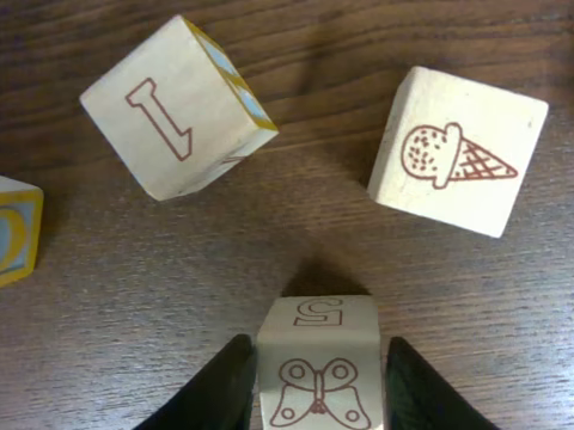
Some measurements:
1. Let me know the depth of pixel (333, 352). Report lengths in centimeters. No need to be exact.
Close to 9 cm.
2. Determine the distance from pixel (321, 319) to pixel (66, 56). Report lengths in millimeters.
Estimated: 111 mm.
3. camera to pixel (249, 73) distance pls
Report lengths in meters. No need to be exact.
0.12 m, roughly.
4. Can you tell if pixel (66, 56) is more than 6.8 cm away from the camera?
yes
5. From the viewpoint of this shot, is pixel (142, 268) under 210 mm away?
yes
